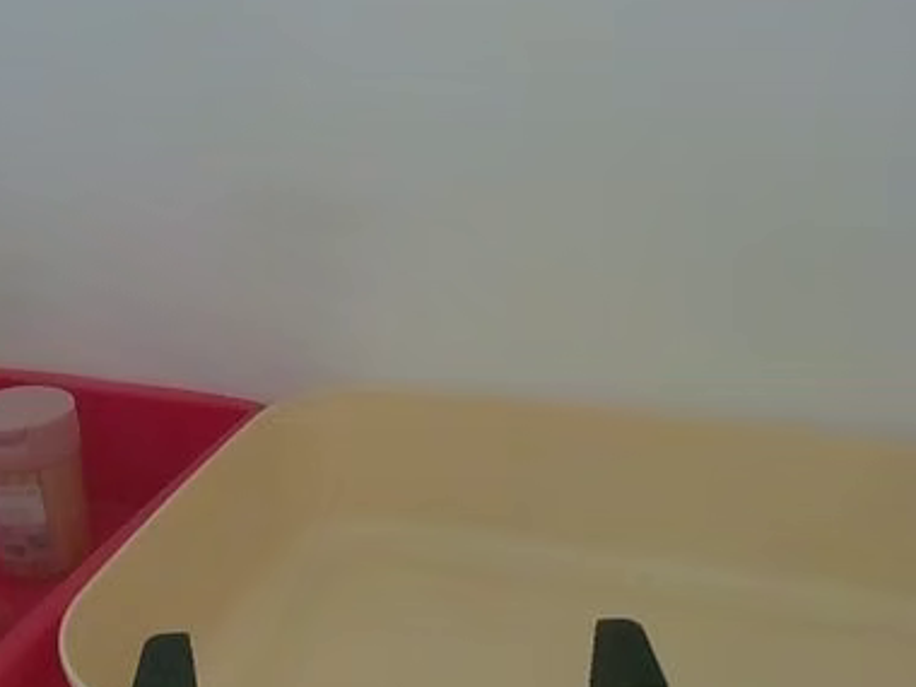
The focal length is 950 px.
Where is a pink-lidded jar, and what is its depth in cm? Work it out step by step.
Pixel: (22, 427)
Edges: (15, 386), (44, 577)
Size in pixels = √((44 − 15)² + (577 − 386)²) = 193 px
True size ≈ 9.0 cm
Distance from the camera = focal length × true size ÷ size in pixels = 950 × 9.0 ÷ 193 = 44.3 cm
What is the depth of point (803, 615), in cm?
42.3
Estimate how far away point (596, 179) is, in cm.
40.8
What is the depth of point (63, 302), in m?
0.51
